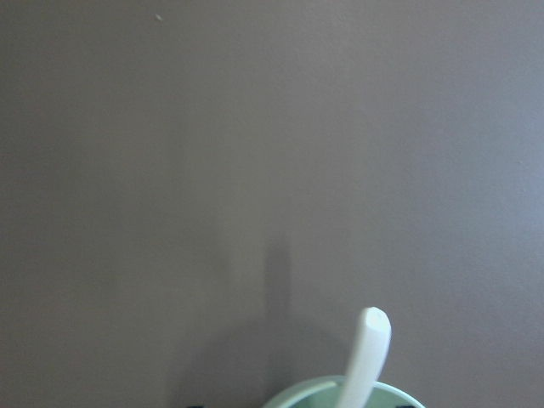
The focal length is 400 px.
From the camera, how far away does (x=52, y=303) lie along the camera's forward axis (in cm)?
22.6

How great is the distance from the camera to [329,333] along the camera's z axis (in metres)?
0.26

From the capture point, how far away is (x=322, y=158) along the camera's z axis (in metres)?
0.26

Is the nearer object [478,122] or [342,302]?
[342,302]

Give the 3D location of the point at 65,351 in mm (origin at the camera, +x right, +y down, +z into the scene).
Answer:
(-119, 83, 226)

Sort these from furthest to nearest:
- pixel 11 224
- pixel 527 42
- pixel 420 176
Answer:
pixel 527 42 → pixel 420 176 → pixel 11 224

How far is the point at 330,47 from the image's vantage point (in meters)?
0.27

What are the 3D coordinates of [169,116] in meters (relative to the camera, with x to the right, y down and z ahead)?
(-0.063, -0.056, 0.243)

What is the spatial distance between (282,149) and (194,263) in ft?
0.30

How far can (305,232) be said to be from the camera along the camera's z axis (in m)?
0.26

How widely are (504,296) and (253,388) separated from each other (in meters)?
0.19

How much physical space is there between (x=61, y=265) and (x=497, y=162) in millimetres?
300

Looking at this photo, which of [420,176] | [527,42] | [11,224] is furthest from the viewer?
[527,42]

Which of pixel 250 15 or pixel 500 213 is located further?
pixel 500 213

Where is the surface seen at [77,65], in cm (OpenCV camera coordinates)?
(-11.6, -8.4, 23.5)

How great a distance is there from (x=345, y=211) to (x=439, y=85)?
0.381 feet

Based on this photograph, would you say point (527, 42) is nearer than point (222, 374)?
No

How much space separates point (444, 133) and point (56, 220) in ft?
0.85

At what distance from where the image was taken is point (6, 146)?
0.738 feet

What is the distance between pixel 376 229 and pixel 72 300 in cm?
19.3

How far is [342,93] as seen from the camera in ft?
0.88

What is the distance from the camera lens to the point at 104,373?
229 mm

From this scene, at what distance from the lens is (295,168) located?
257 mm
